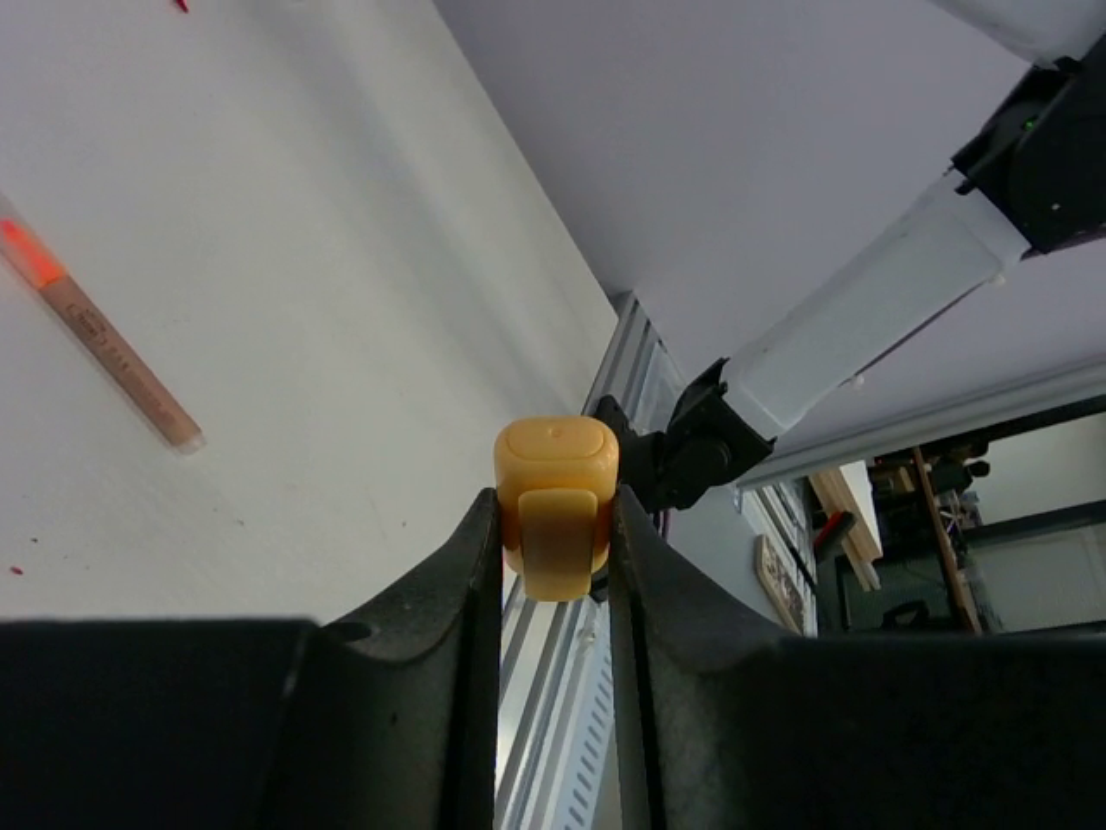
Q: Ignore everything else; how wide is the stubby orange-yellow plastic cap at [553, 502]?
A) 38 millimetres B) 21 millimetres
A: B) 21 millimetres
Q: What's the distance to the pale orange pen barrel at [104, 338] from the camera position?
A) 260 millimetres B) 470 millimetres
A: A) 260 millimetres
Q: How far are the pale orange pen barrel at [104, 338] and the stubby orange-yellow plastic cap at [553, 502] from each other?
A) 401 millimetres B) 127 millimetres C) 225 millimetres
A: C) 225 millimetres
